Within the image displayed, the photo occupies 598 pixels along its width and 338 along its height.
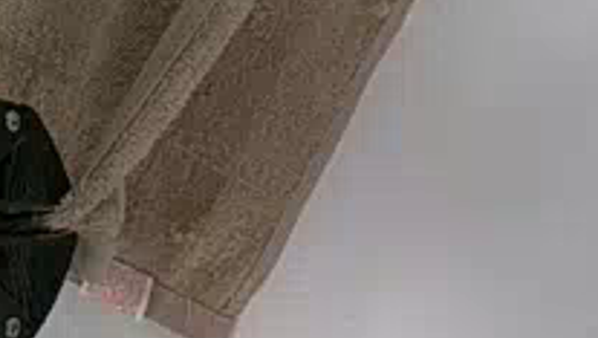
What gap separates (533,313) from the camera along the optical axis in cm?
32.5

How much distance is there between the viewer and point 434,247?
0.305 metres

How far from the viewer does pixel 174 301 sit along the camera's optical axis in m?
0.266

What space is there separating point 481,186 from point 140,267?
167mm

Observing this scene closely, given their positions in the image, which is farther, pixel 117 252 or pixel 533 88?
pixel 533 88

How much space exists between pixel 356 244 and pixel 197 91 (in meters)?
0.101

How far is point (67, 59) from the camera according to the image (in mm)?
249

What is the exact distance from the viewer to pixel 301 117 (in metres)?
0.278

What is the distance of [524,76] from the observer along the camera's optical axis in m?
0.313

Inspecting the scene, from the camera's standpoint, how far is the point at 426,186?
0.301 m

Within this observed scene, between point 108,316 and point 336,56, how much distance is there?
0.149 meters

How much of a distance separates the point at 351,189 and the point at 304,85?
5.2 cm

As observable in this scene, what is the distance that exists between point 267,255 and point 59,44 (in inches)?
4.79

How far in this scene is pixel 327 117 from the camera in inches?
11.06

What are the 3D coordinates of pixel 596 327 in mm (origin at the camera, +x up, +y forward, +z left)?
(-86, 337, -161)

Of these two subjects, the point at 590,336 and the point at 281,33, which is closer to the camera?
the point at 281,33

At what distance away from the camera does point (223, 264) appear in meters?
0.271

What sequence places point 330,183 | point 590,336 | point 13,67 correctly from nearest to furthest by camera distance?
1. point 13,67
2. point 330,183
3. point 590,336

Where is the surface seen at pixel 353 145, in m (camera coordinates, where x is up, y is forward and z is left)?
(0.010, 0.289, -0.025)

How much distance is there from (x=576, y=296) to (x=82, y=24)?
0.276 m

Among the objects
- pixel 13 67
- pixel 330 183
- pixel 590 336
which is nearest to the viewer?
pixel 13 67

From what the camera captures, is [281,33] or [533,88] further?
[533,88]

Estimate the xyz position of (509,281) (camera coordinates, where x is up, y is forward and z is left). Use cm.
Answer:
(-5.8, 31.9, -10.7)
